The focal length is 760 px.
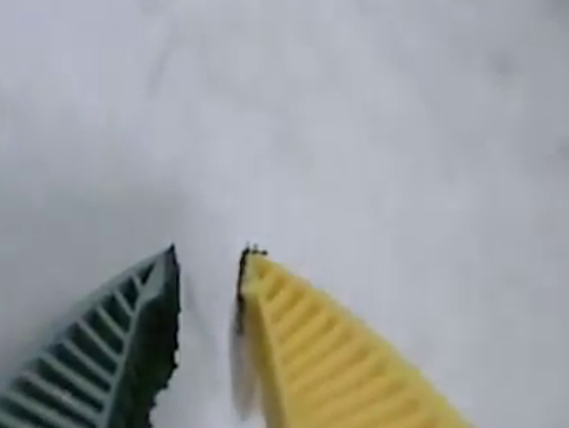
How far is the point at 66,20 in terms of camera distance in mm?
148

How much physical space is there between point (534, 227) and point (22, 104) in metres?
0.10

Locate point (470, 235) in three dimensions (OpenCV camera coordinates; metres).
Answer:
(0.035, 0.004, 0.146)

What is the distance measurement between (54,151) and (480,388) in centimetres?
9.2

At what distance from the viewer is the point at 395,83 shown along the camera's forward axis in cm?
14.8

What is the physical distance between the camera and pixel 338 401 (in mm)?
100

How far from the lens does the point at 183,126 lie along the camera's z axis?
147mm

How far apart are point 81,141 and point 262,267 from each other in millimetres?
47

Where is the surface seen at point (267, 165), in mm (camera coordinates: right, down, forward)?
(-3, -9, 147)

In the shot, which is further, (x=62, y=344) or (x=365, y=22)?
(x=365, y=22)

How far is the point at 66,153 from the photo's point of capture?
0.480 ft

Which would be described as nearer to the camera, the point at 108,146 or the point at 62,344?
the point at 62,344

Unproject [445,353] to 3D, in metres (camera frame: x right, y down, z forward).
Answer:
(0.030, 0.026, 0.144)

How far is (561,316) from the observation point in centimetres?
14.6

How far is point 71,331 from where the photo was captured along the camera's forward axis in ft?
0.36

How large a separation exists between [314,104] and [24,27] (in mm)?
61

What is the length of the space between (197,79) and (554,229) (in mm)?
74

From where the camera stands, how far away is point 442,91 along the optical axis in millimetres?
148

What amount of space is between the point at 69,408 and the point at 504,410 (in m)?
0.08

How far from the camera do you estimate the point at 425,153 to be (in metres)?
0.15
